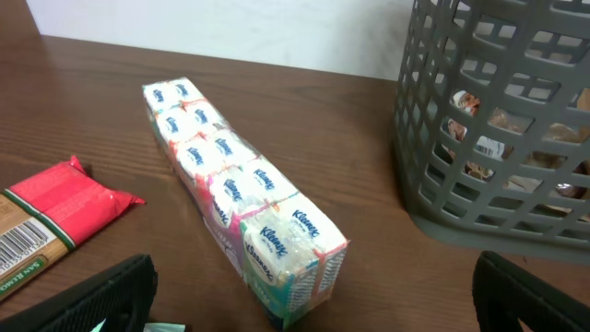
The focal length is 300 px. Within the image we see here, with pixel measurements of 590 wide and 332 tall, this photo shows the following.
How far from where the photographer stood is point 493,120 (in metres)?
0.191

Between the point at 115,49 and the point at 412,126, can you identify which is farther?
the point at 115,49

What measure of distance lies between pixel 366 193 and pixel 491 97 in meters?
0.174

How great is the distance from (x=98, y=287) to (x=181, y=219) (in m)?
0.220

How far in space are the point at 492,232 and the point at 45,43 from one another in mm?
781

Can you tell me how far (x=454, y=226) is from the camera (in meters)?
0.261

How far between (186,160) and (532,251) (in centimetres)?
31.8

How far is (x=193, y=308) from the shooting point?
21.9cm

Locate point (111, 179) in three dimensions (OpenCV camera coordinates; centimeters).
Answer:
(-19.5, 1.3, 31.1)

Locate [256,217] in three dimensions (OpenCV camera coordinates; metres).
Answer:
(-0.027, 0.033, 0.197)

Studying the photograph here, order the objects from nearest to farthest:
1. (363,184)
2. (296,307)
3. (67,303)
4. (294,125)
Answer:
(67,303) < (296,307) < (363,184) < (294,125)

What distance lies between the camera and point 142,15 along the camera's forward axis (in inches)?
22.08

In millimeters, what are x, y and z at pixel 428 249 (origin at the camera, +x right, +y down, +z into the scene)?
(123, 78, 280)

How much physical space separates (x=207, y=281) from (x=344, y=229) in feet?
0.431

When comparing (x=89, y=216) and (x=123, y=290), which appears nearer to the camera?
(x=123, y=290)

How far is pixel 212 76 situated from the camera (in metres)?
0.524

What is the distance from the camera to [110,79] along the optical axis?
1.574 feet

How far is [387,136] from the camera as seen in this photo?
42.5cm

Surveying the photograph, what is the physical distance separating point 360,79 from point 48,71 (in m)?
0.537

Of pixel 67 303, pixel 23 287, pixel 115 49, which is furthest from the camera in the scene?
pixel 115 49

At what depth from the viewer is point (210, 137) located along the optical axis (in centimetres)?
26.5

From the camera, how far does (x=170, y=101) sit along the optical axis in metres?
0.301

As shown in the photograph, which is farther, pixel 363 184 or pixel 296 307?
pixel 363 184
